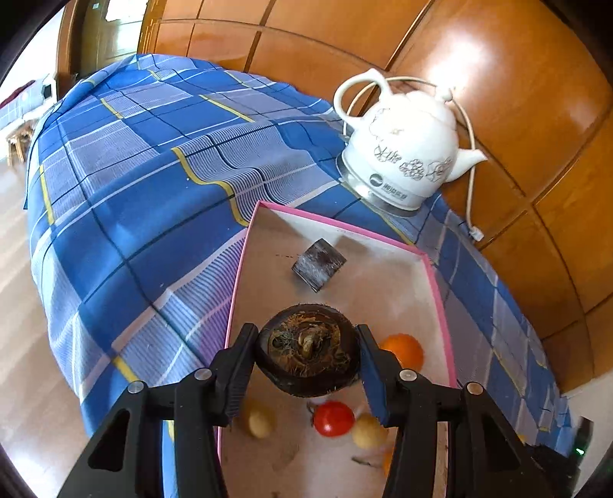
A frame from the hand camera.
Q: Estimate the distance that separates pixel [400, 259] and pixel [436, 136]. I need it in metres. Number only.
A: 0.161
Q: Estimate the distance that separates pixel [382, 442] and pixel [227, 243]. I need it in metres. Number only.
A: 0.191
Q: Estimate the distance that separates pixel [204, 149] and pixel [147, 310]. I need it in metres. Number only.
A: 0.185
Q: What's the camera-distance offset of pixel [400, 259] beyond pixel [227, 243] in metres? Number only.
A: 0.052
Q: Is pixel [147, 310] nearer to the camera than pixel [204, 149], or the other way round?
A: pixel [147, 310]
Q: What depth does the camera see pixel [436, 136] at in metres? Number only.
A: 0.222
Q: What is the depth value of pixel [131, 311] in metres? Number only.
A: 0.125
